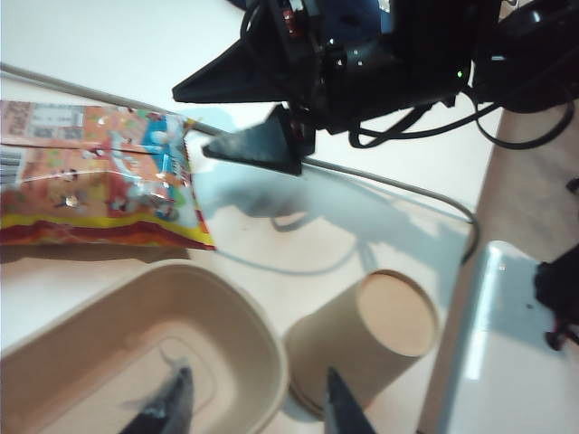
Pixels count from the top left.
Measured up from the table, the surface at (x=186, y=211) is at 52 millimetres.
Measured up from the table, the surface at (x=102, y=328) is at 30 millimetres.
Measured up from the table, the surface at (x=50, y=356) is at 36 millimetres.
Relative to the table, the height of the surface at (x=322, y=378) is 37 millimetres.
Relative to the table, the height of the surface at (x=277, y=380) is 45 millimetres.
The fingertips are 187 millimetres off the table.
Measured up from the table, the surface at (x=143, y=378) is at 0 millimetres.
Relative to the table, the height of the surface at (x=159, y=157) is 60 millimetres.
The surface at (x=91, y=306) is 51 millimetres above the table.
